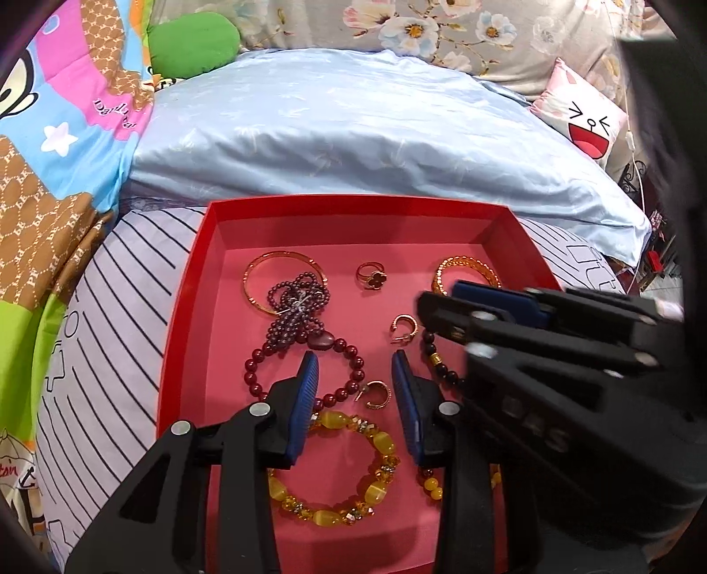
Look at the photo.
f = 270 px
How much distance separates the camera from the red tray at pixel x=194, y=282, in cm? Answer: Roughly 14.0 centimetres
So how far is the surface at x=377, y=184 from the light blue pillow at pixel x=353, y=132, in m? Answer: Roughly 0.074 metres
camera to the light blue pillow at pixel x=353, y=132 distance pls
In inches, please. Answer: Roughly 11.0 inches
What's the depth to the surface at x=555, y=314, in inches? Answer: Roughly 3.9 inches
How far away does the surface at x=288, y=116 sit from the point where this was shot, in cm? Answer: Roughly 29.2 centimetres
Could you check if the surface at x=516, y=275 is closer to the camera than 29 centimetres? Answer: Yes
